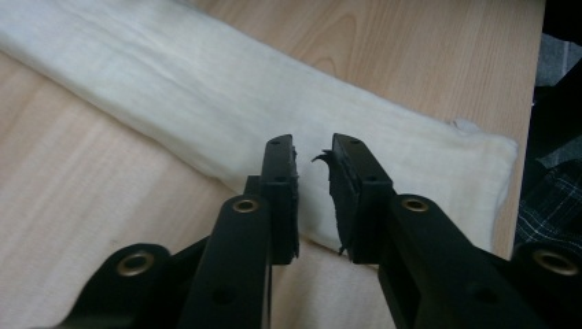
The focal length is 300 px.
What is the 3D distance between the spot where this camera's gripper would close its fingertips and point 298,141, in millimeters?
26

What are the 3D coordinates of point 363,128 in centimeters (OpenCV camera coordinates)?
(3.6, -1.8, 14.9)

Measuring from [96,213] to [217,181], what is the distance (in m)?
0.048

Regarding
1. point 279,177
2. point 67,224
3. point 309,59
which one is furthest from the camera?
point 309,59

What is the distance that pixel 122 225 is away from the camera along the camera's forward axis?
0.117m

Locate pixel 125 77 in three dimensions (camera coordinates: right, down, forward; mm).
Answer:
(-78, -41, 139)

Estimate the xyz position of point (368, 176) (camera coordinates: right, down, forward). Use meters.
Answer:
(0.021, 0.003, 0.080)

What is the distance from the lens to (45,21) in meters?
0.143

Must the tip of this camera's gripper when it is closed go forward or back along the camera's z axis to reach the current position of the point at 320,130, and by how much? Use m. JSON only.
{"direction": "forward", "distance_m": 0.031}

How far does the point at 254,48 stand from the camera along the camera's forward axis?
0.511ft

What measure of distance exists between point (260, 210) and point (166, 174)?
0.071 metres

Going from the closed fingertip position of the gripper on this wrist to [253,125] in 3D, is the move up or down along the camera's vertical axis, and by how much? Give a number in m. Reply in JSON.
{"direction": "up", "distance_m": 0.020}

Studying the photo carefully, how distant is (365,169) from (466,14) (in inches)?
6.80

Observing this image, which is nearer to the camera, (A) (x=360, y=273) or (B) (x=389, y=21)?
(A) (x=360, y=273)

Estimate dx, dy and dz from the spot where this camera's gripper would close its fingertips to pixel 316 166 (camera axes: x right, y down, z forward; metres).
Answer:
(0.001, -0.001, 0.018)

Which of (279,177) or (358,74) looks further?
(358,74)

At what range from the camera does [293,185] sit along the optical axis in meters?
0.081

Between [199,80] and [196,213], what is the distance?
0.065 metres

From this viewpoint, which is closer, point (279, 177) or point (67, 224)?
point (279, 177)

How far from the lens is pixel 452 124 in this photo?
15.9 centimetres

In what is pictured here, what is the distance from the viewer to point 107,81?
0.449ft

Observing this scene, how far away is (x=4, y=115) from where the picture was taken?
0.409 feet

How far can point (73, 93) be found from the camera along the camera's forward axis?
0.434 ft

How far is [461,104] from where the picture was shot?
0.164 meters

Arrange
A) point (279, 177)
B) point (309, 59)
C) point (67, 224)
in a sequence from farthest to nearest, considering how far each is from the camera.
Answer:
1. point (309, 59)
2. point (67, 224)
3. point (279, 177)

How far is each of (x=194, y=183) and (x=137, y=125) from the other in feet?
0.121

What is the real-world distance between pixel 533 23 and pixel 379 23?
4.41 inches
